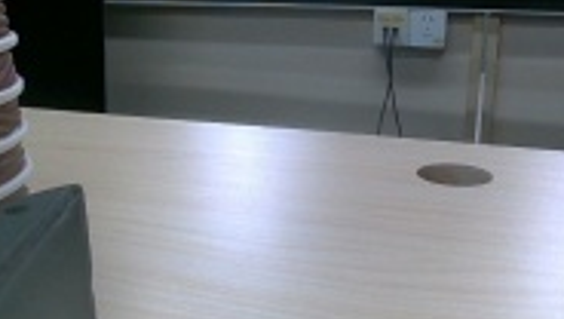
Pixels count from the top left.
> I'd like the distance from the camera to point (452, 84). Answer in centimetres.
156.8 cm
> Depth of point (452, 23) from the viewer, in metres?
1.532 m
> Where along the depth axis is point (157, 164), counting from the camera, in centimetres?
46.9 cm
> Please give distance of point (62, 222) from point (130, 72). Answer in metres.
1.860 m
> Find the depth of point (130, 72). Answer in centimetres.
189.0 cm
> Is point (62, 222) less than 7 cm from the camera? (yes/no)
no
